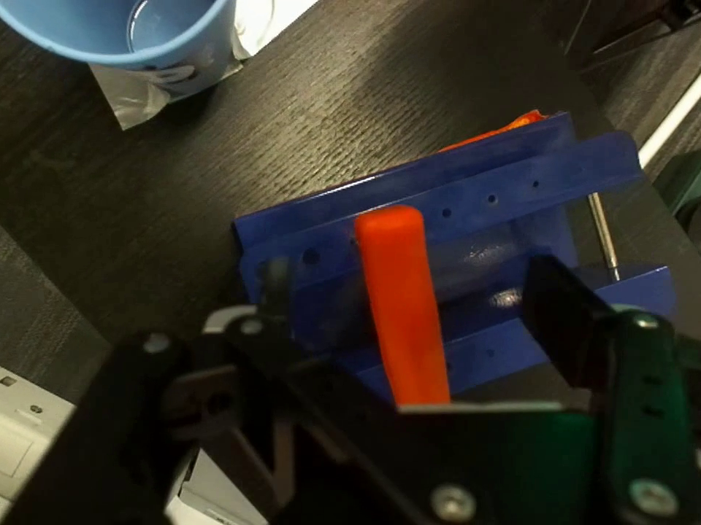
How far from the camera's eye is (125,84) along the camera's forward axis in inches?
12.89

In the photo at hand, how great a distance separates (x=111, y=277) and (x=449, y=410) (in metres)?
0.302

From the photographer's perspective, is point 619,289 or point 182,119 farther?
point 182,119

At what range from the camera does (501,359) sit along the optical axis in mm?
307

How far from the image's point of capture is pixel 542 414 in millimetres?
96

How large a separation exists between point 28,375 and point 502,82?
55.89 inches

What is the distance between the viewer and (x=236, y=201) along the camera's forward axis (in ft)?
1.131

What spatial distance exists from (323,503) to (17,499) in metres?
0.042

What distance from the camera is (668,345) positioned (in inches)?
4.49

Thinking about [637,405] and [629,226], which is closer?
[637,405]

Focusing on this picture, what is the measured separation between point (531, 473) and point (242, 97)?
0.306 metres

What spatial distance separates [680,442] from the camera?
8.0cm

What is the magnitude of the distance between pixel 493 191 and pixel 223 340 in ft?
0.658

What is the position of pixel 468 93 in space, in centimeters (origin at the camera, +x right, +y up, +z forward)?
(7.5, 10.8, 34.7)

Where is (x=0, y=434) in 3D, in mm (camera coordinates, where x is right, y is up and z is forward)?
(-734, -361, 1089)

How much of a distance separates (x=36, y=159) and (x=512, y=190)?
0.287m

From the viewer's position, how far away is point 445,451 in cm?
7.4

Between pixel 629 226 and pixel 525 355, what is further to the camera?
pixel 629 226

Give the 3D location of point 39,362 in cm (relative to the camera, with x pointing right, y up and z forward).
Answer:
(-80.0, -25.9, 134.2)

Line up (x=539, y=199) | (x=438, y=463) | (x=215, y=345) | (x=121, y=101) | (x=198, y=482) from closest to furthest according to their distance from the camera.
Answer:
(x=438, y=463)
(x=215, y=345)
(x=539, y=199)
(x=121, y=101)
(x=198, y=482)

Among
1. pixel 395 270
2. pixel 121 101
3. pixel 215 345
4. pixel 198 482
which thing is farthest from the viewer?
pixel 198 482

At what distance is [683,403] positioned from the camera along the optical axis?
3.60 inches

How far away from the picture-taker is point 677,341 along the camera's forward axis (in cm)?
12.3
